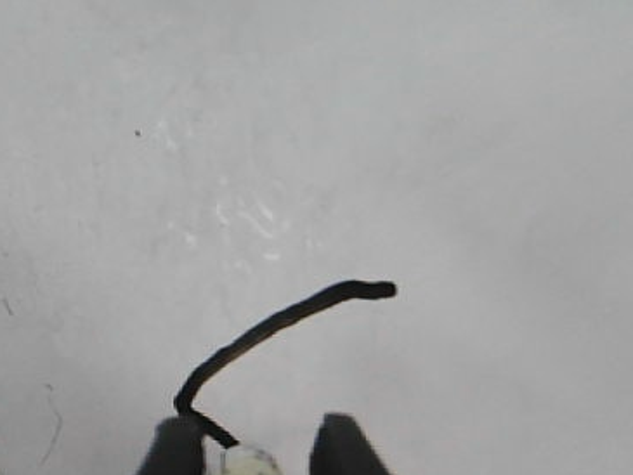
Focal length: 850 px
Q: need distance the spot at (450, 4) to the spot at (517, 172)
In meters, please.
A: 0.045 meters.
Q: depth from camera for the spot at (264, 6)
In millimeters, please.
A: 225 millimeters.
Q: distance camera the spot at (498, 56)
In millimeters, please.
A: 195 millimeters.
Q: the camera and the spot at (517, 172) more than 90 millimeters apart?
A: Yes.
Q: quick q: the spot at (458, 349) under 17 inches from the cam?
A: Yes.
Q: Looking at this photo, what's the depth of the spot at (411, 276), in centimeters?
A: 19.4 centimeters.
